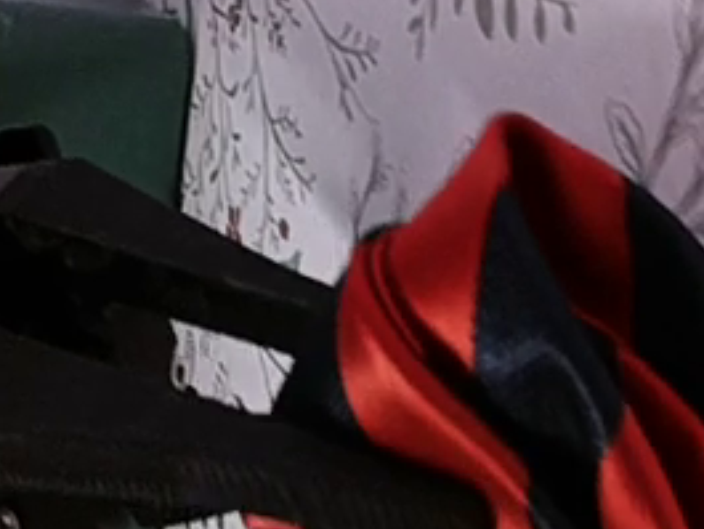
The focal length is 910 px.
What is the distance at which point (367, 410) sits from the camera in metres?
0.10

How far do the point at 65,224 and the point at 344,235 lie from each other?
9.3 centimetres

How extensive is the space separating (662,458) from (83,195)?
0.307 feet

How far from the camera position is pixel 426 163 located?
17.6 centimetres

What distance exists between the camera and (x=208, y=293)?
0.413ft

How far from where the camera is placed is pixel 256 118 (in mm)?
277

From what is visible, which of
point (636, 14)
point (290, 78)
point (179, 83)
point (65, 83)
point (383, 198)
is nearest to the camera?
point (636, 14)

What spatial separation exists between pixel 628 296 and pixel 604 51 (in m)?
0.04

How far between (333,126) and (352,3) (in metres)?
0.03

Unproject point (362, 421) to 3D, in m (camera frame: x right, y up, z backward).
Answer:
(0.001, -0.018, -0.101)

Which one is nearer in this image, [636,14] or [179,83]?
[636,14]

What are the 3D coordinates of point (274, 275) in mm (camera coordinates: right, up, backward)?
(-11, -1, -127)

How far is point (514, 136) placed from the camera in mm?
98

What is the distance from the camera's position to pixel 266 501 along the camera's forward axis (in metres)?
0.10

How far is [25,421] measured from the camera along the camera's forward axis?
3.93 inches

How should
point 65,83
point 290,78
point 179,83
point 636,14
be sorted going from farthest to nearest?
point 179,83, point 65,83, point 290,78, point 636,14

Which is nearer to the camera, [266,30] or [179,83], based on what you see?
[266,30]

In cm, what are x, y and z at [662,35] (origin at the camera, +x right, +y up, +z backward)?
(4.1, 3.2, -11.5)

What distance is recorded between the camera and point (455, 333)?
92mm

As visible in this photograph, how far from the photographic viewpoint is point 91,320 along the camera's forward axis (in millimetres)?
137

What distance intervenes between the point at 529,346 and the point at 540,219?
0.02m
